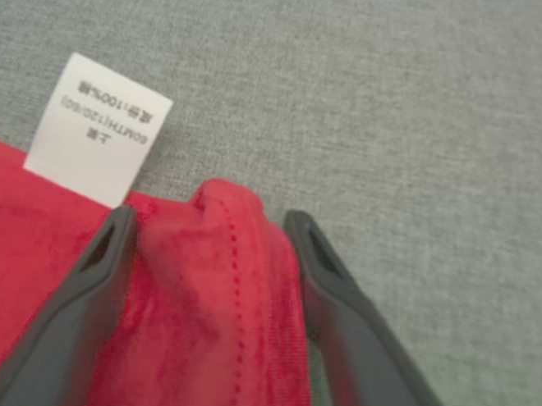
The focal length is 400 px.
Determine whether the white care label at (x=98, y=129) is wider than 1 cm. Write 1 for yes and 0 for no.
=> 1
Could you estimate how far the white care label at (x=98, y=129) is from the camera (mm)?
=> 95 mm
